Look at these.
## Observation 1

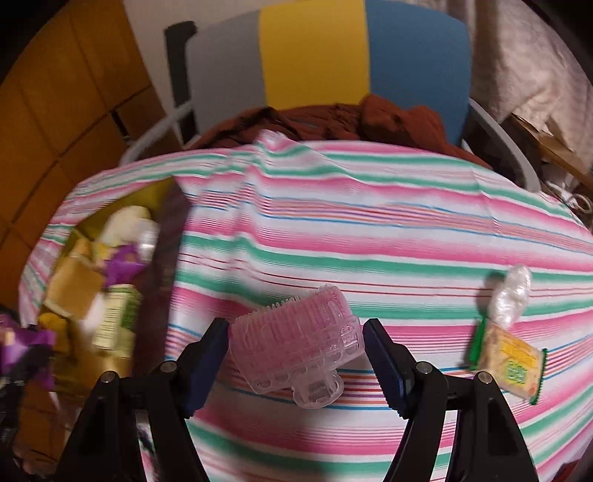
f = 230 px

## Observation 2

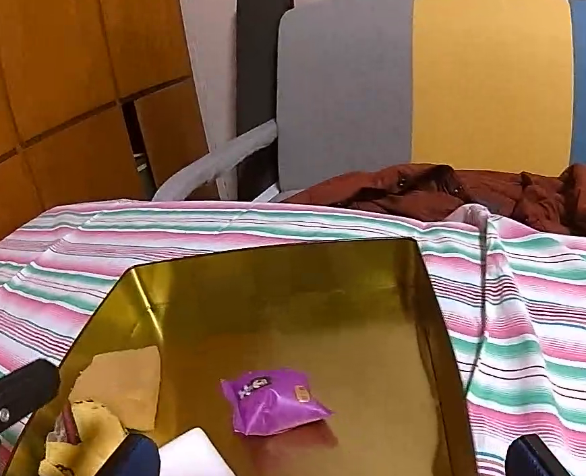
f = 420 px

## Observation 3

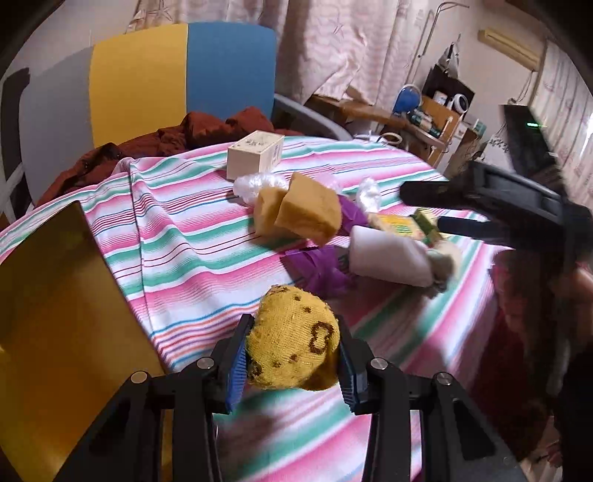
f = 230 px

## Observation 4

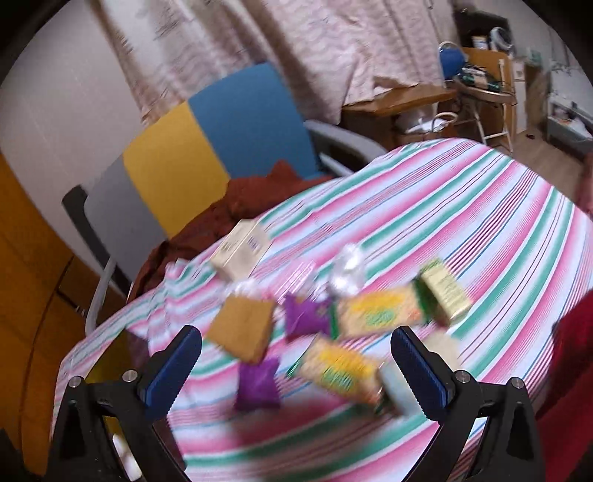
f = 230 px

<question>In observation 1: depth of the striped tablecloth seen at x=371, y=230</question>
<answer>23.1 centimeters</answer>
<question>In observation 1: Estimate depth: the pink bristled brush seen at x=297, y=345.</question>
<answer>10.5 centimeters</answer>
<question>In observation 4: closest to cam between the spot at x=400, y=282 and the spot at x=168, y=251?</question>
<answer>The spot at x=400, y=282</answer>
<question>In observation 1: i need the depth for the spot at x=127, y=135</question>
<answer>89.2 centimeters</answer>
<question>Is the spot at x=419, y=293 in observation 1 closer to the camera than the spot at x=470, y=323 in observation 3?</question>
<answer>Yes</answer>
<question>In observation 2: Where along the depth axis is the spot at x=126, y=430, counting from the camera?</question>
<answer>25.1 centimeters</answer>
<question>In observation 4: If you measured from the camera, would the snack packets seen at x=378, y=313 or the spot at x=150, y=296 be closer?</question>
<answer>The snack packets seen at x=378, y=313</answer>
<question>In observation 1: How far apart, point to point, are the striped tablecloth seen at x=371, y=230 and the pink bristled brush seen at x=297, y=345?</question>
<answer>16.5 centimeters</answer>
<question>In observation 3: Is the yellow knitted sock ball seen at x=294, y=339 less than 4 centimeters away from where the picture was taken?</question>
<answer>No</answer>
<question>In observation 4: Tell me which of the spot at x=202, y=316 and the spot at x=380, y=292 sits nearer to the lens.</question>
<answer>The spot at x=380, y=292</answer>
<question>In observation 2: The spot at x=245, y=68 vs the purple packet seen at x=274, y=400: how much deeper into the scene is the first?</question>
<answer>99.1 centimeters</answer>
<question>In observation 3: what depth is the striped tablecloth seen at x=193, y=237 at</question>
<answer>23.9 centimeters</answer>
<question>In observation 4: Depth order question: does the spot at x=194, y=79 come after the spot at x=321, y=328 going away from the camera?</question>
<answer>Yes</answer>
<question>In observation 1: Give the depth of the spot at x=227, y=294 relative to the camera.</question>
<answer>20.1 centimeters</answer>
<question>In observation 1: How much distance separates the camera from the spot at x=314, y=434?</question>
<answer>13.5 centimeters</answer>
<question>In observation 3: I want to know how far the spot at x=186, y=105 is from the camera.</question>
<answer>64.1 centimeters</answer>
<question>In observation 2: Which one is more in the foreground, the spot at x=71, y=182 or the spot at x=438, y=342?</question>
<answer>The spot at x=438, y=342</answer>
